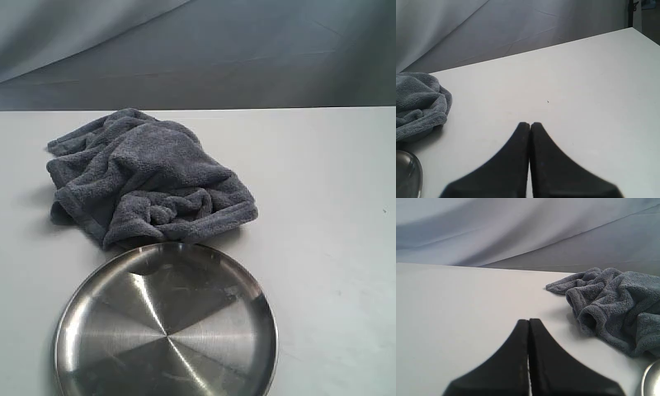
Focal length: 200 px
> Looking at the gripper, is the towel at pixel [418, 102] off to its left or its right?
left
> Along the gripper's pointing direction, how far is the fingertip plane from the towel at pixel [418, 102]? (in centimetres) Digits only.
32.3
